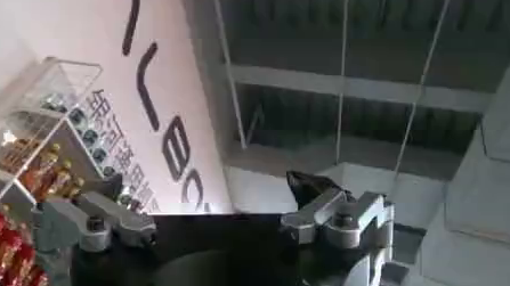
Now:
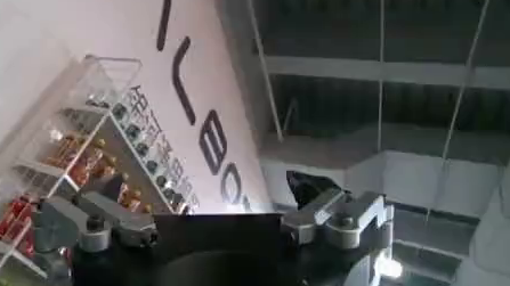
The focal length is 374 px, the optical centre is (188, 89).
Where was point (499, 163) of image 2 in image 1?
[444, 178]
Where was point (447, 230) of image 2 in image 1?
[397, 241]
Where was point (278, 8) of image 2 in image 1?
[248, 19]
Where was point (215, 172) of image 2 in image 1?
[176, 179]
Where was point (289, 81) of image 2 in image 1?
[254, 91]
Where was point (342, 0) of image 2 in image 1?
[309, 15]
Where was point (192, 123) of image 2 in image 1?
[155, 129]
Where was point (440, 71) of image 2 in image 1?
[396, 89]
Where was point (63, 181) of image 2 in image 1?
[12, 186]
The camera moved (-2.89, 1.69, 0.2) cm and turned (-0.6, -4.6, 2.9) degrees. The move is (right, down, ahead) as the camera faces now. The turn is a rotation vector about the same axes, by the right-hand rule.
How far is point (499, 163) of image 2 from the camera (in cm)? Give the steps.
Same point in image 1: (444, 178)
Lens distortion: small
Without the rotation = (444, 178) rotated by (0.6, 4.6, -2.9) degrees = (495, 165)
Disparity in x = 495 - 499 = -4 px, too small to triangulate
Estimated depth ≈ 243.5 cm
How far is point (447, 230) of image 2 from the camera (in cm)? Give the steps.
Same point in image 1: (397, 241)
Lens distortion: small
Without the rotation = (397, 241) rotated by (0.6, 4.6, -2.9) degrees = (445, 232)
Disparity in x = 445 - 447 = -2 px, too small to triangulate
Estimated depth ≈ 314.6 cm
